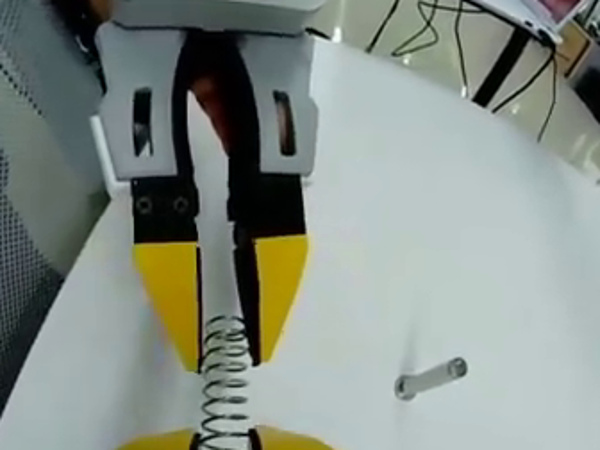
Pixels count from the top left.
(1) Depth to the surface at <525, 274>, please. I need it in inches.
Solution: 12.8 inches
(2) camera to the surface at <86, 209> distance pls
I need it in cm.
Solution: 25.3 centimetres
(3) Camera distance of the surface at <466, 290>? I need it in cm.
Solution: 28.8 centimetres
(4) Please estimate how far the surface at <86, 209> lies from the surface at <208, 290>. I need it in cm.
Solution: 12.0 centimetres
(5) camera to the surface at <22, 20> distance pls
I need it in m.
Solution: 0.154 metres
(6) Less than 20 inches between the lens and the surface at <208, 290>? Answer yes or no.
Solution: yes
